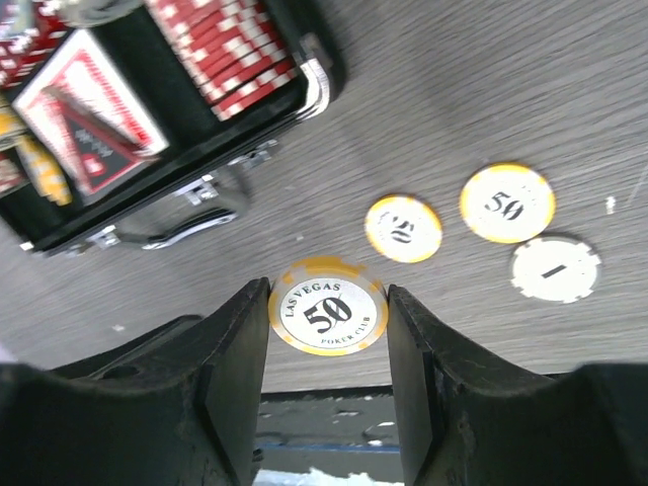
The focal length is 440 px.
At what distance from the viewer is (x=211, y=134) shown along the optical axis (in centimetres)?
20.5

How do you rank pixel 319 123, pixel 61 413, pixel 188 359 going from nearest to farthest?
pixel 61 413, pixel 188 359, pixel 319 123

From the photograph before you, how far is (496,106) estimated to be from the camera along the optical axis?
0.18 metres

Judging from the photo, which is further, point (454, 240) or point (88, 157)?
point (88, 157)

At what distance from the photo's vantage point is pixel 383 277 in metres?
0.25

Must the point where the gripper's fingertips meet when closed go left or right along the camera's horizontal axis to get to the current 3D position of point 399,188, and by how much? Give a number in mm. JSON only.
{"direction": "right", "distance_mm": 36}

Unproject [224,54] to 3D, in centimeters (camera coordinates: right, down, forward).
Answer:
(-3.6, -6.9, 16.1)

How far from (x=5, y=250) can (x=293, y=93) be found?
1.363 feet

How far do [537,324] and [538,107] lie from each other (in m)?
0.12

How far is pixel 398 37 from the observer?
17.7 centimetres

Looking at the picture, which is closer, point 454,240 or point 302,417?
point 454,240

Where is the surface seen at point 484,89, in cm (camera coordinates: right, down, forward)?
(6.5, -6.2, 17.4)

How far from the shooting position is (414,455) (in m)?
0.10

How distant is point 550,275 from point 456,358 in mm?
148

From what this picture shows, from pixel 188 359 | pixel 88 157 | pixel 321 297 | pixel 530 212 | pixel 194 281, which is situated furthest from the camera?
pixel 194 281

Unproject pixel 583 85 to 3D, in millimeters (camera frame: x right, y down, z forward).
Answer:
(96, -58, 158)

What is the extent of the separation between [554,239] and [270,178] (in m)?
0.15

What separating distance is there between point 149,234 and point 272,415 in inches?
7.98

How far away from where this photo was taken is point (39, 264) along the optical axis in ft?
1.40

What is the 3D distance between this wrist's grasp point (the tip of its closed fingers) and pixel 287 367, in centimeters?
21.8

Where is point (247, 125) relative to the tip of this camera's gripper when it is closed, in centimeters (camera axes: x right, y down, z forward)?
(-3.3, -6.7, 3.4)

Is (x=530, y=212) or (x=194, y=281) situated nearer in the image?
(x=530, y=212)

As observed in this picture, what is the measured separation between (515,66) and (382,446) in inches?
12.01

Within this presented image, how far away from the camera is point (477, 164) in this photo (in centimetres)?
19.2

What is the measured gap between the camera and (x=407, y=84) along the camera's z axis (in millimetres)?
185

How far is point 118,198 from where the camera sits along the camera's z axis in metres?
0.24

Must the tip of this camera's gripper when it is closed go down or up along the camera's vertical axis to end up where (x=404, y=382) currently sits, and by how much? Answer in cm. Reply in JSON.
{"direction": "down", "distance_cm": 1.8}
